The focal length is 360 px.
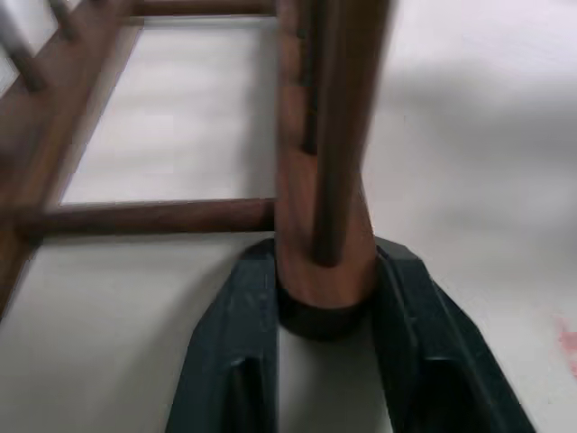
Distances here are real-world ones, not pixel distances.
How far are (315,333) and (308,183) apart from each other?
38 mm

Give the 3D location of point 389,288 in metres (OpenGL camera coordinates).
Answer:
(0.020, -0.014, -0.072)

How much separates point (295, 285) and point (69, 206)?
8.0 centimetres

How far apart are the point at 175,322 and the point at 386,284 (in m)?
0.056

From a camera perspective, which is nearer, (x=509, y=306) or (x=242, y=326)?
(x=242, y=326)

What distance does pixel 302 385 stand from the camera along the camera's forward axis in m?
0.083

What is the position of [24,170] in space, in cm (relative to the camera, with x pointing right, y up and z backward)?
(-8.1, 1.5, -10.8)

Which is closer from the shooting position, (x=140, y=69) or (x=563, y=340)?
(x=563, y=340)

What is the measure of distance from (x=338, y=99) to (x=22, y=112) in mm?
123

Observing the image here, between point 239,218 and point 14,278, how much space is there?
2.51 inches

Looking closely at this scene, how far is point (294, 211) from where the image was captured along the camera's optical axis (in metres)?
0.089

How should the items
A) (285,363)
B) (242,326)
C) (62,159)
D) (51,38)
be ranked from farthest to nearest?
1. (51,38)
2. (62,159)
3. (285,363)
4. (242,326)

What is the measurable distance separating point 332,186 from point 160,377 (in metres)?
0.063

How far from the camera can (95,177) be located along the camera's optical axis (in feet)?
0.407

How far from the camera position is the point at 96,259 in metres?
0.101

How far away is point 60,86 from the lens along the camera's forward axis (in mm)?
134

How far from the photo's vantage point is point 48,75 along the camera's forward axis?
13.6 cm

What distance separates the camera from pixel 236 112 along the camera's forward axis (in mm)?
148

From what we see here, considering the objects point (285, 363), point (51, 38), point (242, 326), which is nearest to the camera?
point (242, 326)

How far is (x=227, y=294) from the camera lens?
0.069 metres

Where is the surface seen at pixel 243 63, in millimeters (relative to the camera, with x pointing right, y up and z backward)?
(-22, 74, -171)

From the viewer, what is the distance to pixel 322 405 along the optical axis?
0.081 m

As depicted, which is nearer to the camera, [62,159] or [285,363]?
[285,363]
